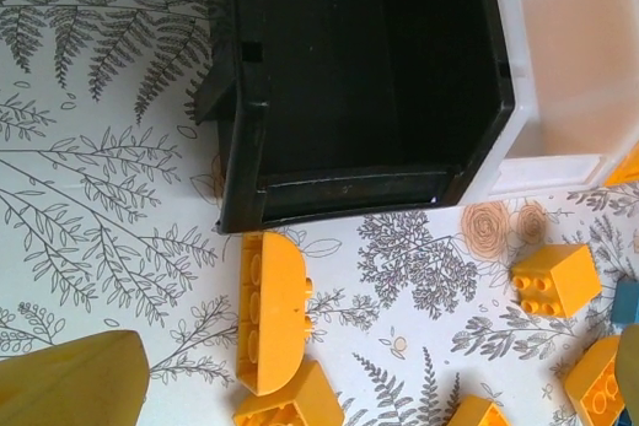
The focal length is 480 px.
Which side should the gripper move toward to decrease its distance from the black bin at (345,39)?
(A) left (B) right
(A) left
If the fingertips moved straight toward the square orange brick at (289,419) and could travel 2.3 in, would they reach it?
(A) Yes (B) No
(B) No
relative to the black bin at (345,39), is the square orange brick at (289,419) down or up in the photo
(A) up (B) down
(B) down
